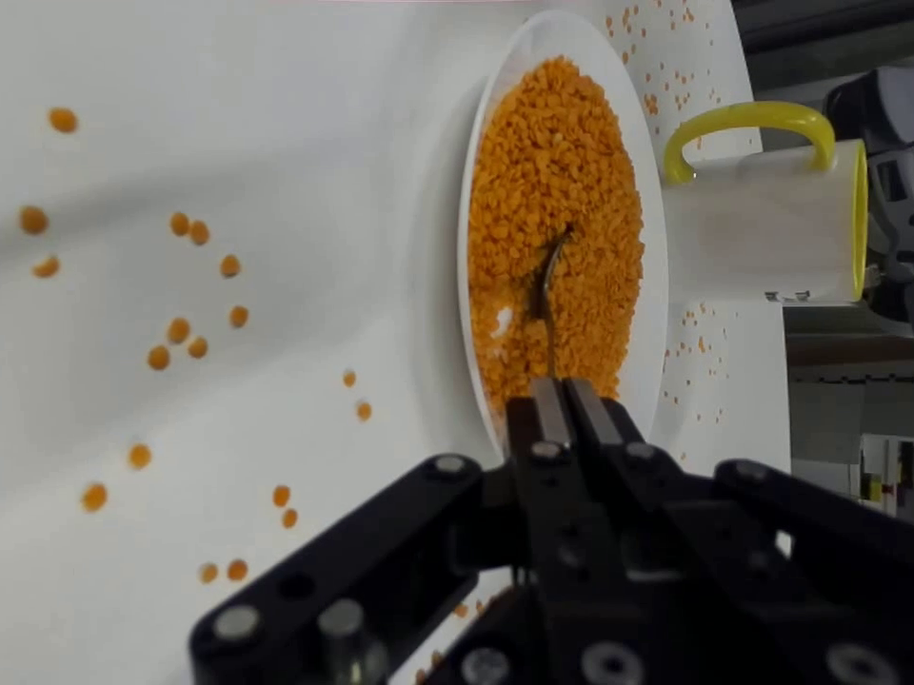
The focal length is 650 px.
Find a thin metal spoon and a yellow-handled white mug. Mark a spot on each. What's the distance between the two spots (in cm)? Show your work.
Thin metal spoon: at (543, 312), depth ≈ 22.8 cm
Yellow-handled white mug: at (767, 210), depth ≈ 31.8 cm
Offset across the image ≈ 13.6 cm
Depth offset = 31.8 - 22.8 = 9.0 cm
Straight-line distance = √(offset across the image² + depth offset²) = √(13.6² + 9.0²) = 16.3 cm
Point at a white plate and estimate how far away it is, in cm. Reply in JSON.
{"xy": [556, 34], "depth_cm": 22.8}
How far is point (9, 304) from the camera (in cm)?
10.3
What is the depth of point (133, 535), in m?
0.120
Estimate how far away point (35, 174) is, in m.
0.106
